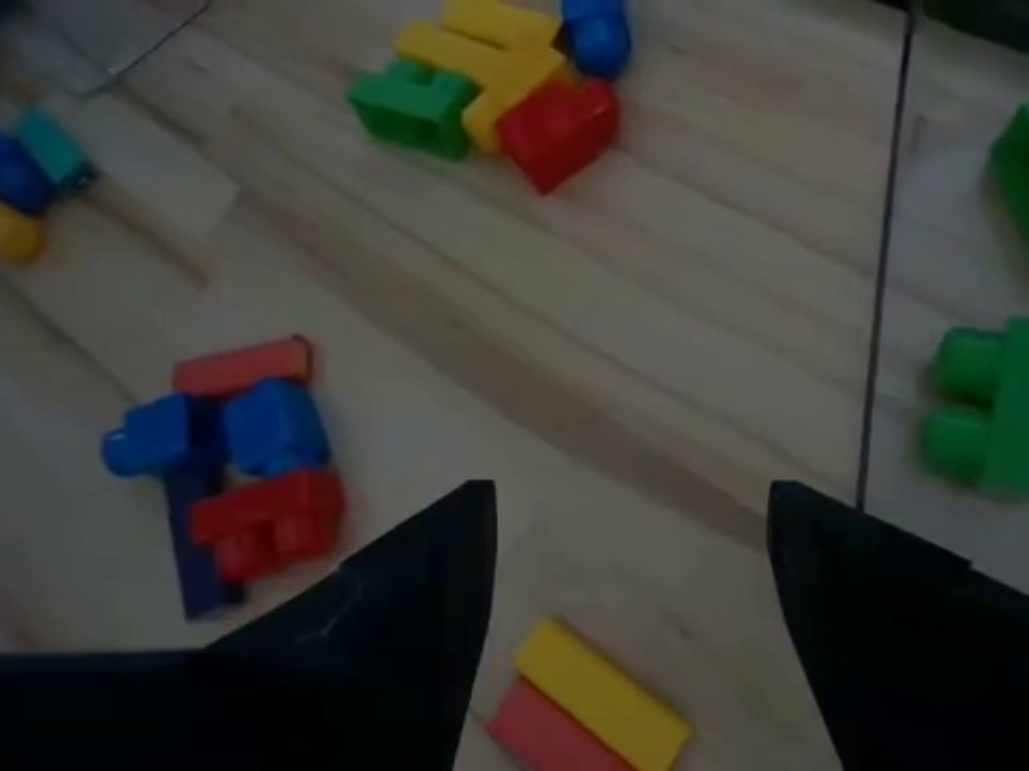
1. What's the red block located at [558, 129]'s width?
0.059 m
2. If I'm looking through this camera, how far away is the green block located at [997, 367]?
0.260 m
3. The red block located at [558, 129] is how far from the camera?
0.337 m
